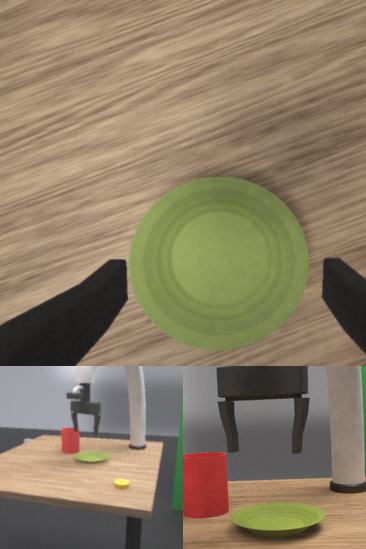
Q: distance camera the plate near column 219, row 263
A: 27.9 cm
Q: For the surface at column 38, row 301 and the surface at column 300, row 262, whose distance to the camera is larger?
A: The surface at column 38, row 301
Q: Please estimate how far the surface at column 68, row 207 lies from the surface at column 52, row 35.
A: 15.0 cm
